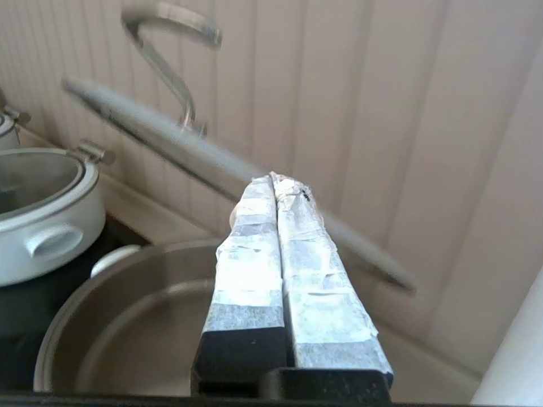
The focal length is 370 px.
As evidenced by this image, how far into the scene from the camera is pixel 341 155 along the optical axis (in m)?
0.434

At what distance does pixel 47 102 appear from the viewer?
0.856 meters

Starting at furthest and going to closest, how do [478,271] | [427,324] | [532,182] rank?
[427,324] > [478,271] > [532,182]

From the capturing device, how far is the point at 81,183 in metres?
0.585

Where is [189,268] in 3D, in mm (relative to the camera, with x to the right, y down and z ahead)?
(-114, 90, 492)

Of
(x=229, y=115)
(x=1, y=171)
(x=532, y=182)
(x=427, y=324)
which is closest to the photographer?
(x=532, y=182)

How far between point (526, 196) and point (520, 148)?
45 millimetres

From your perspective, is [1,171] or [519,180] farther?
[1,171]

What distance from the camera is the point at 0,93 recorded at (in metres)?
1.014

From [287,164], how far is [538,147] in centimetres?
26.4

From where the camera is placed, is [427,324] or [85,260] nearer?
[427,324]

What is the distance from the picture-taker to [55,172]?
0.653m

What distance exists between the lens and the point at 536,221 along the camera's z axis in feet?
1.123

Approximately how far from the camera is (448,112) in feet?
1.154

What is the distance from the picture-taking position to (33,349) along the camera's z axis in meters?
0.439

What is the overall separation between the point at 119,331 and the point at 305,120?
346 millimetres

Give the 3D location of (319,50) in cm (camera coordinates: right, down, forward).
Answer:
(5.2, -16.9, 40.3)

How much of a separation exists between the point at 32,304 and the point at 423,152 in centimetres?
55.3

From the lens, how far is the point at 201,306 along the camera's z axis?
0.486 m

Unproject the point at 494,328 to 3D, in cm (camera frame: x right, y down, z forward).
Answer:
(23.7, 13.3, 40.2)

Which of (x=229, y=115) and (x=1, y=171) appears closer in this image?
(x=229, y=115)

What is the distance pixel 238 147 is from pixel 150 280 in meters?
0.223

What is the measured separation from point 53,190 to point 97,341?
34.7 cm
